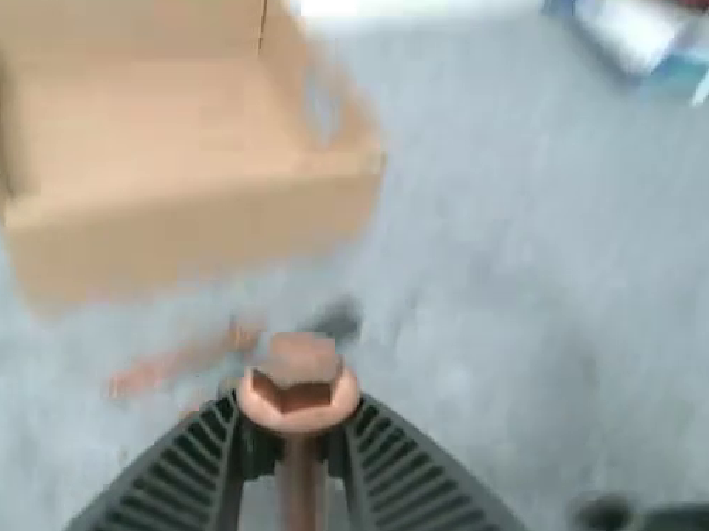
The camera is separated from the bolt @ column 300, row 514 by 12.8 cm.
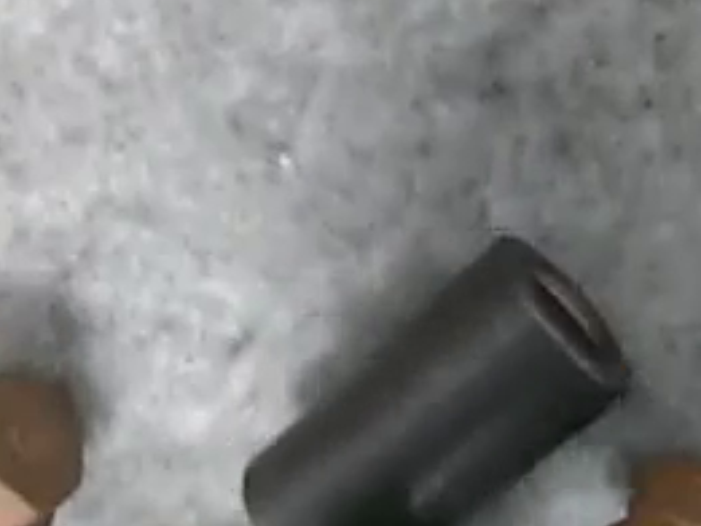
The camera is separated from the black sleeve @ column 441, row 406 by 10.6 cm.
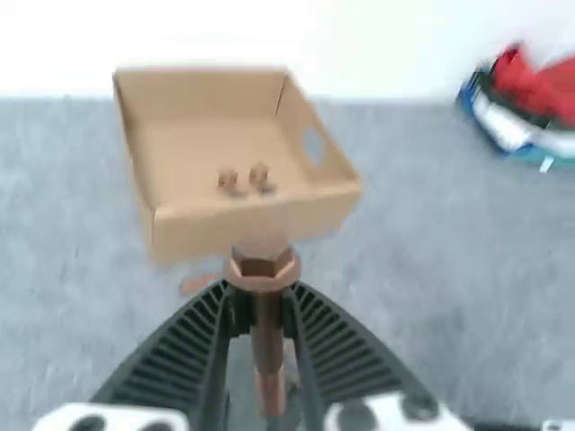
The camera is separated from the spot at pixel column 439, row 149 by 57.5 cm.
